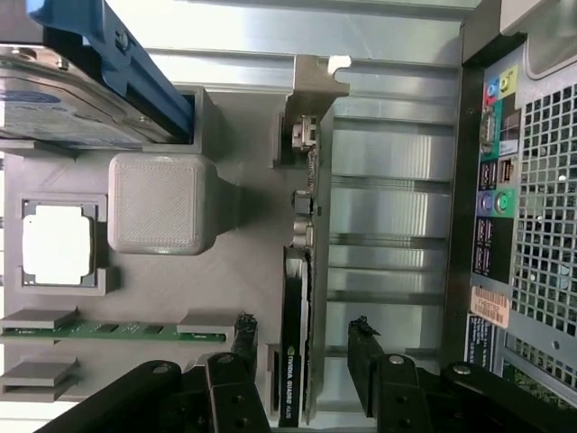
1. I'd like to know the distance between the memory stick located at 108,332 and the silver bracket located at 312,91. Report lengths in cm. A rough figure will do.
About 19 cm.
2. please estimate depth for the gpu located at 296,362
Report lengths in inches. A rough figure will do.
About 7 in.
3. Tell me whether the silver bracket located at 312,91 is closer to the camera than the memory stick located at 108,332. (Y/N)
Y.
